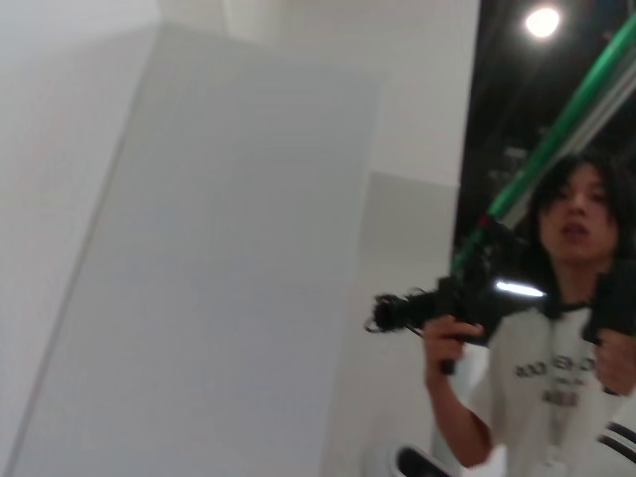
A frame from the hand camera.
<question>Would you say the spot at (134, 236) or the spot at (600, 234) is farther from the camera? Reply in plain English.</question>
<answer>The spot at (600, 234) is the more distant one.</answer>
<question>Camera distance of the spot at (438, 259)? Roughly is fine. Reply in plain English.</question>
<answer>Its depth is about 170 cm.</answer>
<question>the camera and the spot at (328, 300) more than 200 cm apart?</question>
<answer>no</answer>
